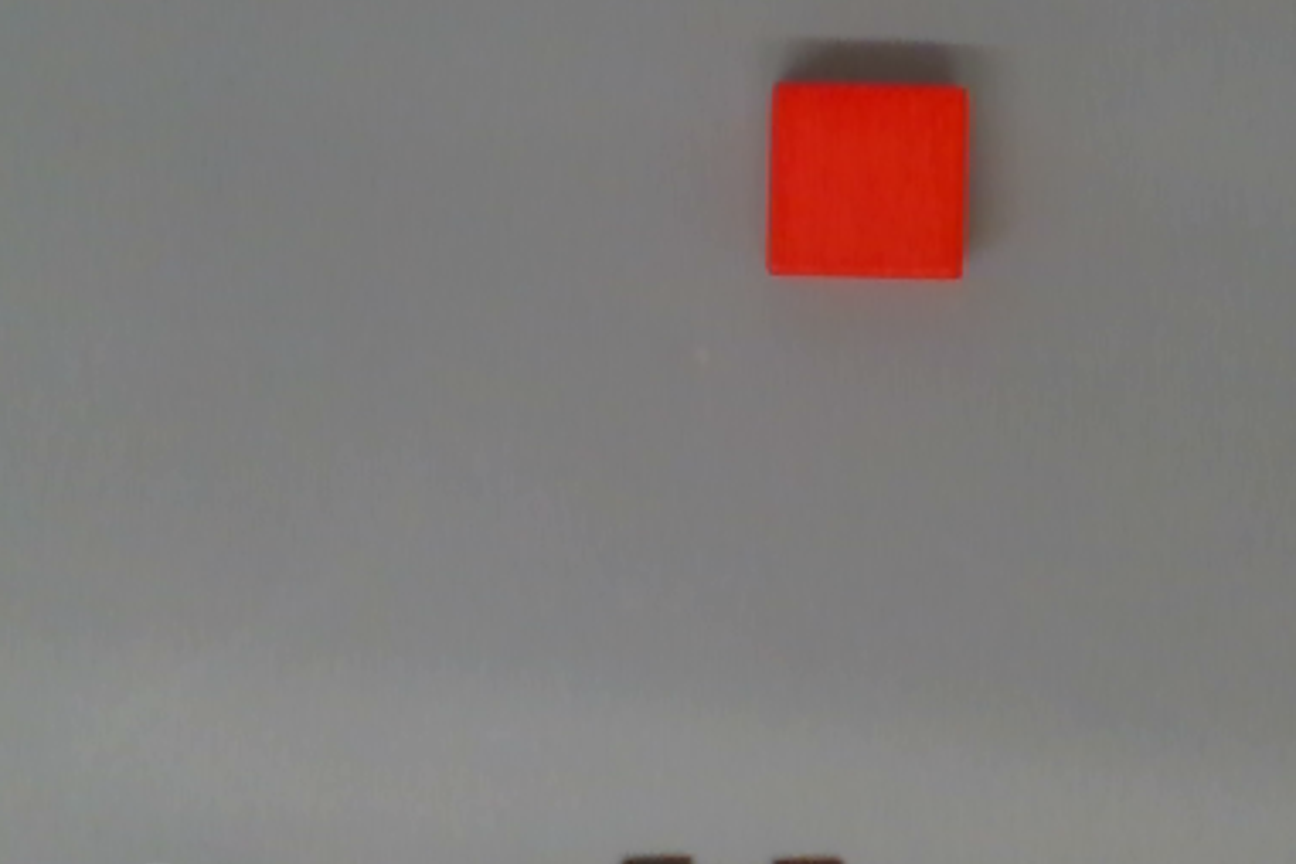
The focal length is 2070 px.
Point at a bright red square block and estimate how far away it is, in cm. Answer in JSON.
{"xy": [865, 151], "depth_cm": 46.5}
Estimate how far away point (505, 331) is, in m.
0.487
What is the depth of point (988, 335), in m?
0.485
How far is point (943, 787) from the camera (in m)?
0.487
